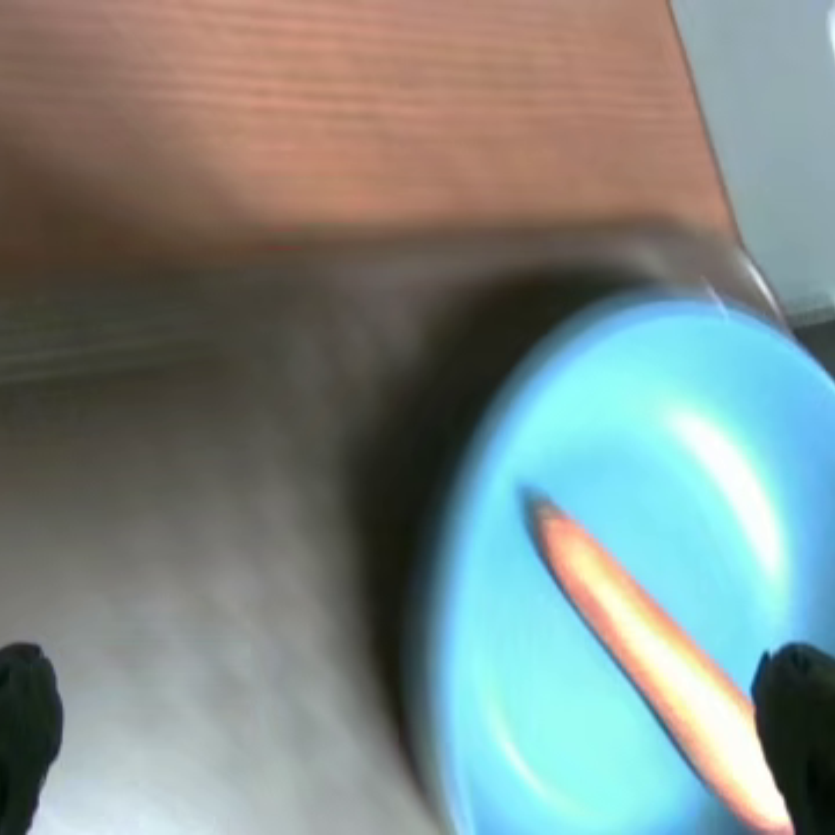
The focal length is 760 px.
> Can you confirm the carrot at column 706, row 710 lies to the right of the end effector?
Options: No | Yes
Yes
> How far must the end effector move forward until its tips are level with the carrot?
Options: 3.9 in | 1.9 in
3.9 in
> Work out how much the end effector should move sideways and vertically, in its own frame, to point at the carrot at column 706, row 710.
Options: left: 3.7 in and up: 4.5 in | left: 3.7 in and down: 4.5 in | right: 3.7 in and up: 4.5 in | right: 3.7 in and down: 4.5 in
right: 3.7 in and down: 4.5 in
